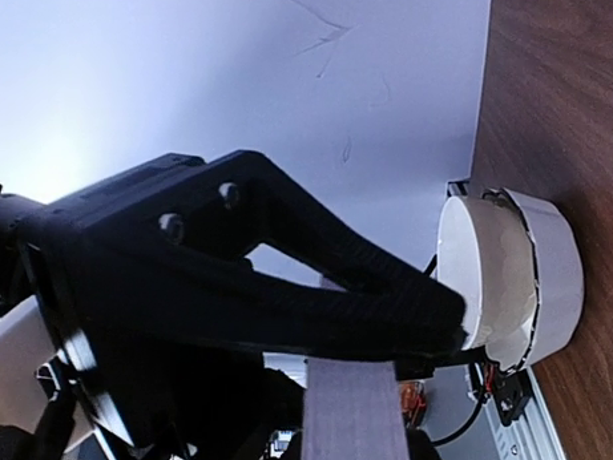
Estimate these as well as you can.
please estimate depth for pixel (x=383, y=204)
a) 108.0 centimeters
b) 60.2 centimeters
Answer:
b
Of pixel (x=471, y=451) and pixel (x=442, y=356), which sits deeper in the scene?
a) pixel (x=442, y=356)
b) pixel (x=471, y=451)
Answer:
b
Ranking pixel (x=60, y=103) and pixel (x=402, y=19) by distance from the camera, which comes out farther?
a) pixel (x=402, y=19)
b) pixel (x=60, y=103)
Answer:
b
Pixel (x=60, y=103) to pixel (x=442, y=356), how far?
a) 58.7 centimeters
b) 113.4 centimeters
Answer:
a
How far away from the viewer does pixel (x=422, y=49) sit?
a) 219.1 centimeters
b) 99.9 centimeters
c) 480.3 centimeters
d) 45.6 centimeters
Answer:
d
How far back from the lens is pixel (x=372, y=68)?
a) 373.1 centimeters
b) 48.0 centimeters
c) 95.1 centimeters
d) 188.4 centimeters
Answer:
b
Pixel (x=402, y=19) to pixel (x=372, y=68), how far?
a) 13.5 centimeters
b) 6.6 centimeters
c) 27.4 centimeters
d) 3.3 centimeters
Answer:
b
